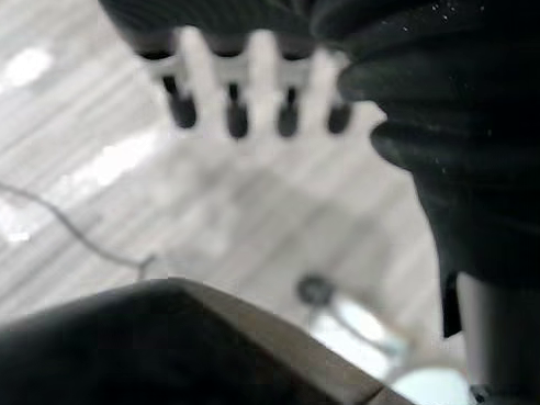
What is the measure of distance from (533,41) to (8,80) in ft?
2.648

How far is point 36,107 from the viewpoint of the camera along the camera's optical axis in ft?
1.992

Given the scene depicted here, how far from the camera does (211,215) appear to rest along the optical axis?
1.920ft

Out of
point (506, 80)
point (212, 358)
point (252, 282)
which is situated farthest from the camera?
point (252, 282)

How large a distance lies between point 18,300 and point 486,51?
66.7 centimetres

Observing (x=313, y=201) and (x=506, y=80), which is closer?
(x=506, y=80)

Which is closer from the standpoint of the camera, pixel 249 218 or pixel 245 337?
pixel 245 337

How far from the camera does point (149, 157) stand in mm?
600

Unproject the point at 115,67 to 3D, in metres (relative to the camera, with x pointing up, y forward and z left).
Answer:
(0.268, 0.641, 0.305)

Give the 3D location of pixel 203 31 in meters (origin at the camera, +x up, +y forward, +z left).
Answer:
(0.044, 0.085, 0.017)

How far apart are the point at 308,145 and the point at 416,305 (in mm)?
337

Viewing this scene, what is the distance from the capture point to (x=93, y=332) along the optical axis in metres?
0.059

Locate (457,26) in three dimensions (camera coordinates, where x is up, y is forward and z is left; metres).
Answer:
(0.040, 0.079, -0.043)

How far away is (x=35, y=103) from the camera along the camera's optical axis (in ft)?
1.995

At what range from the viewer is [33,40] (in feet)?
2.103

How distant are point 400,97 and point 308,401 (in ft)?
0.261

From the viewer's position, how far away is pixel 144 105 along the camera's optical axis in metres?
0.625

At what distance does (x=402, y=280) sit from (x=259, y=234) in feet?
0.851

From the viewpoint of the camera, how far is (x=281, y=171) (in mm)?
615

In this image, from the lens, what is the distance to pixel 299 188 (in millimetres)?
611

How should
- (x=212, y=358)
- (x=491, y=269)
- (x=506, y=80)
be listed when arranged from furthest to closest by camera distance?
(x=491, y=269), (x=506, y=80), (x=212, y=358)

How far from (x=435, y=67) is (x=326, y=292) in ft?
1.733

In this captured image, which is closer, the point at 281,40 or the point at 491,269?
the point at 281,40
